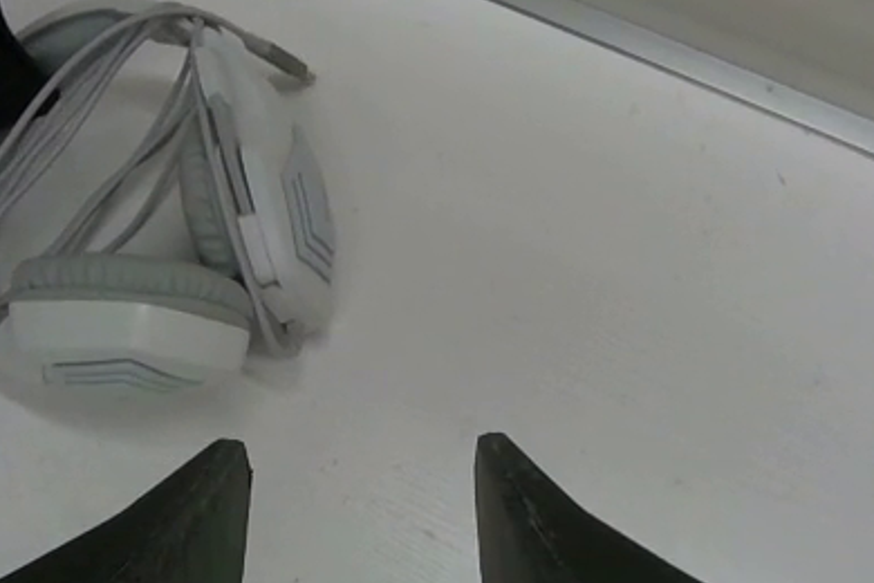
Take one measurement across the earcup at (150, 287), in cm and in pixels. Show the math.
Physical size: about 9.6 cm
Opposite edges: (17, 270), (250, 300)
Apparent size = sqrt((250 - 17)^2 + (300 - 270)^2) = 235 px
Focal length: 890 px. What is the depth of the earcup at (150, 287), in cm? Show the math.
Distance = focal length * physical size / apparent size = 890 * 9.6 / 235 = 36.4 cm
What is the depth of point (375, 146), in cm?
49.2
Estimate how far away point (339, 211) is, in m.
0.477
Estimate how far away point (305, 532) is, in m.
0.417
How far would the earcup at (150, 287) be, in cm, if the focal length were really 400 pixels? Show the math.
Distance = focal length * physical size / apparent size = 400 * 9.6 / 235 = 16.3 cm
